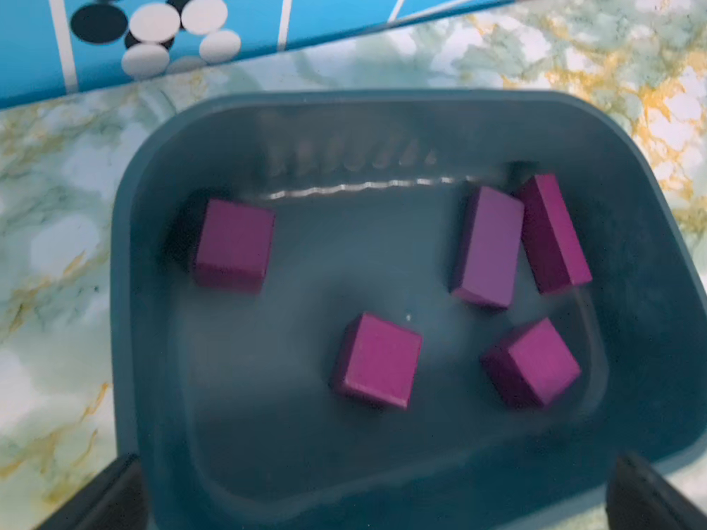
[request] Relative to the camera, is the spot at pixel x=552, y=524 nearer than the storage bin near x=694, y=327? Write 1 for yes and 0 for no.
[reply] 1
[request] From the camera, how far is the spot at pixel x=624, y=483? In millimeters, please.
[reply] Looks like 93mm.
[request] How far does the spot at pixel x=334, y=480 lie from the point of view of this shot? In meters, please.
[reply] Roughly 0.215m from the viewpoint.
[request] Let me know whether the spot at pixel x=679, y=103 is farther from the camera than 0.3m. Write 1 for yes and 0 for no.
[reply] 1
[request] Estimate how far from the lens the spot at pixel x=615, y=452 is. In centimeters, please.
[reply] The spot at pixel x=615, y=452 sits about 20.9cm away.
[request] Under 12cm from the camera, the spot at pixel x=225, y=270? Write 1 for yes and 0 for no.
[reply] 0
